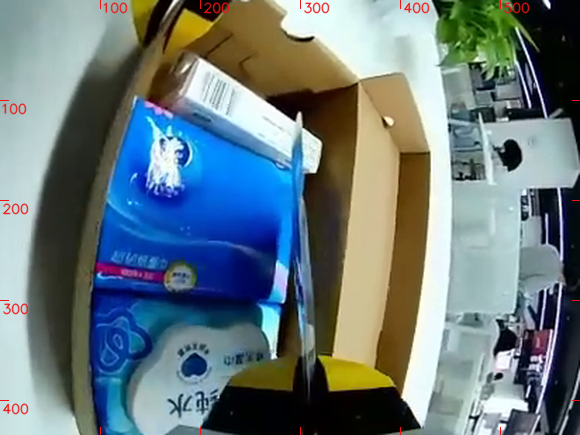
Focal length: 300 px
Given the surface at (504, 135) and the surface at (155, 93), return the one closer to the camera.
the surface at (155, 93)
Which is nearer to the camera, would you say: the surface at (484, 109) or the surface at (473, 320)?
the surface at (473, 320)
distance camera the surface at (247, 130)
approximately 17.8 cm
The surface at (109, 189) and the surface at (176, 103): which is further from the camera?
the surface at (176, 103)
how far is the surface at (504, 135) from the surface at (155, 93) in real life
approximately 570.4 cm
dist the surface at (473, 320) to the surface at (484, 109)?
approximately 428.5 cm
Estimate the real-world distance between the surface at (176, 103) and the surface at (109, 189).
approximately 6.1 cm
